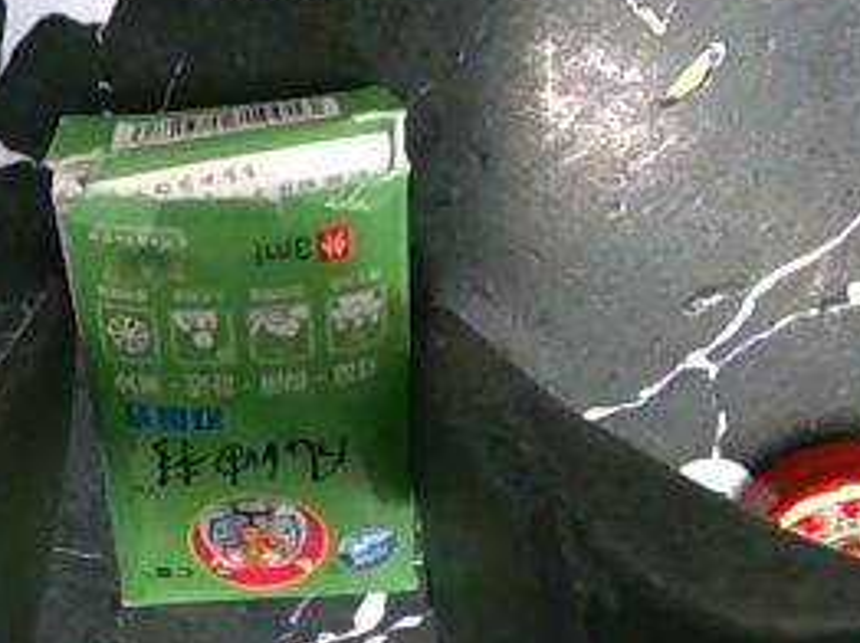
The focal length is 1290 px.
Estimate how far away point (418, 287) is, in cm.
14.9
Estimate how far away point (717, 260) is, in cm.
14.6
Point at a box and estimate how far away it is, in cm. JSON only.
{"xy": [231, 237], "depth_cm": 12.6}
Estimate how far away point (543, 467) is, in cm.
9.4
